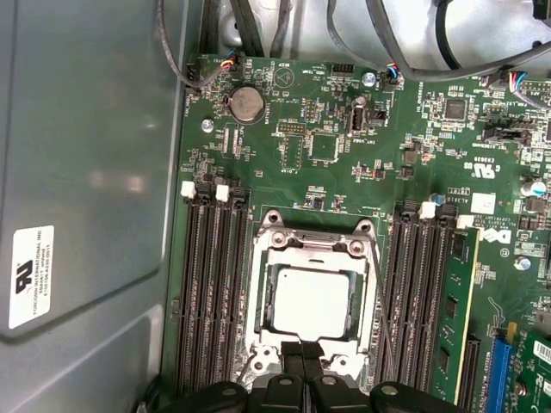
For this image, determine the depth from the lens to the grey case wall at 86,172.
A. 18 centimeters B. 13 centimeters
B
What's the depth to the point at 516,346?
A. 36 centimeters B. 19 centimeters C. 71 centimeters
B
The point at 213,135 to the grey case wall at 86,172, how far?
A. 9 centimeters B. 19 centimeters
A
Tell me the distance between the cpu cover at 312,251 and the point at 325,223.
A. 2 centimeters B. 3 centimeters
A
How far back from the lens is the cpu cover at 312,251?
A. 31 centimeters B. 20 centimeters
B
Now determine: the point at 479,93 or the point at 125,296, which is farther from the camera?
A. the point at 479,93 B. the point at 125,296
A
